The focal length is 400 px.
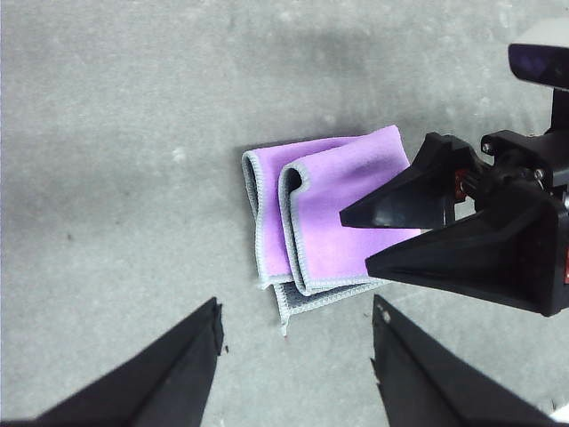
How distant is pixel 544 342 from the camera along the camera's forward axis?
15.47 inches

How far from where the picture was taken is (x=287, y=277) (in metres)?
0.289

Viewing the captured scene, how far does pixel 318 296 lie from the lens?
0.300 m

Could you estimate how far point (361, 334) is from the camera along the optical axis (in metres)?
0.320

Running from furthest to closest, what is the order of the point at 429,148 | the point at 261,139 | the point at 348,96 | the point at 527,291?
the point at 348,96 > the point at 261,139 > the point at 429,148 > the point at 527,291

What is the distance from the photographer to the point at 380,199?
23.7 cm

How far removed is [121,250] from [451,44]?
1.152 ft

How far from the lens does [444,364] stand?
0.087 meters

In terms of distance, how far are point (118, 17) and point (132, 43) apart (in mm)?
20

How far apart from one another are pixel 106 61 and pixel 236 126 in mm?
97

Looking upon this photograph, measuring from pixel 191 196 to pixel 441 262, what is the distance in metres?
0.175

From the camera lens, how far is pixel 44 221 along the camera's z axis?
251 mm

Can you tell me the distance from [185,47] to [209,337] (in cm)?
25.5

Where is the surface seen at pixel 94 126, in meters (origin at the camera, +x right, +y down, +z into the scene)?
(-0.133, -0.057, 0.269)

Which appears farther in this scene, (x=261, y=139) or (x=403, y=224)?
(x=261, y=139)

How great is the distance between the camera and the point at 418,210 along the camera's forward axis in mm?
242

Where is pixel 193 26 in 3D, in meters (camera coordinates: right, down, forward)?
(-0.077, -0.140, 0.304)

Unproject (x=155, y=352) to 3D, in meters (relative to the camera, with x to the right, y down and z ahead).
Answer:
(-0.031, 0.031, 0.090)

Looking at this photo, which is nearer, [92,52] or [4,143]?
[4,143]

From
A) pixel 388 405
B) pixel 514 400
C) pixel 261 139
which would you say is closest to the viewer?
pixel 514 400

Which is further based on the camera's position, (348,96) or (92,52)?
(348,96)

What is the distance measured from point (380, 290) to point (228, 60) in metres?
0.219

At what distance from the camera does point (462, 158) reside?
228 millimetres
